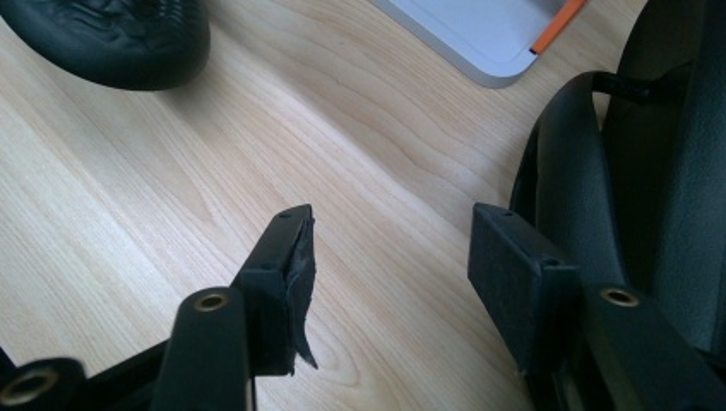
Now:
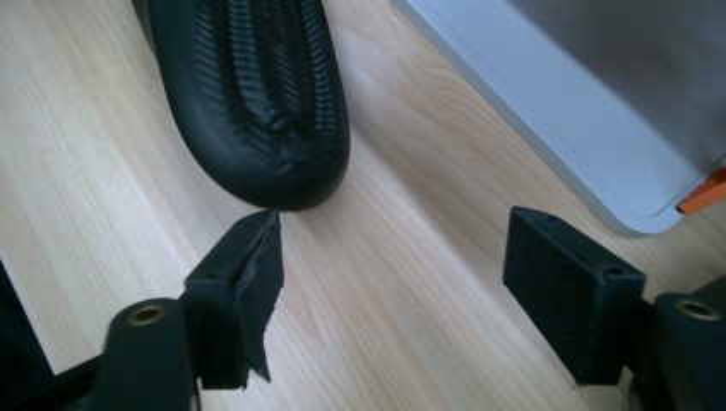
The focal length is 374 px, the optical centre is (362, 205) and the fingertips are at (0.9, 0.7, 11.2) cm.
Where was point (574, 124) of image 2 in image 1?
out of view
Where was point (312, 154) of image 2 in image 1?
[150, 30]
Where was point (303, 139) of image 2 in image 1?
[142, 20]
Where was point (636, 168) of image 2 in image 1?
[492, 22]
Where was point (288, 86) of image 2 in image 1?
out of view
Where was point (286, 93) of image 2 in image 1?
out of view
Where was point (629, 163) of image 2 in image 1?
[485, 18]
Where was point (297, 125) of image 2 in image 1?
[135, 10]
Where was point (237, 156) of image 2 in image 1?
[60, 28]
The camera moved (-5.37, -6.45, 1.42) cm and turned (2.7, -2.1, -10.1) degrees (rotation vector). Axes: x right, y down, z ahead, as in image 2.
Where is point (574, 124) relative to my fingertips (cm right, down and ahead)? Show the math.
In image 1: out of view, so can't triangulate
Estimated depth ≈ 22.6 cm
Right of the camera = (x - centre x) × depth / focal length = (574 - 362) × 22.6 / 374 = 12.8 cm
Down from the camera = (y - centre y) × depth / focal length = (124 - 205) × 22.6 / 374 = -4.9 cm
From the fingertips = (right, down, depth) - fingertips = (12.8, -4.9, 22.6) - (0.9, 0.7, 11.2) = (11.9, -5.6, 11.4) cm
Between the fingers? no
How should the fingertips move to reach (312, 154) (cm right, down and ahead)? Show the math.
In image 1: (150, 30)
Lens distortion: small
Corrected for the turn = (150, 30) rotated by (-2.7, 2.1, 10.1) degrees = (203, 22)
Disparity in y = 22 - 154 = -132 px
Pixels from centre = 22 - 205 = -183 px
Depth = (focal length × move down - pixels from centre × move ahead) / disparity = (374 × (-6.45) - (-183) × 1.42) / (-132) = (-2412.3 - (-259.86)) / (-132) = -2152.44 / (-132) = 16.3 cm
Right of the camera = (x - centre x) × depth / focal length = (312 - 362) × 16.3 / 374 = -2.2 cm
Down from the camera = (y - centre y) × depth / focal length = (154 - 205) × 16.3 / 374 = -2.2 cm
From the fingertips = (right, down, depth) - fingertips = (-2.2, -2.2, 16.3) - (0.9, 0.7, 11.2) = (-3.1, -2.9, 5.1) cm
Between the fingers? no
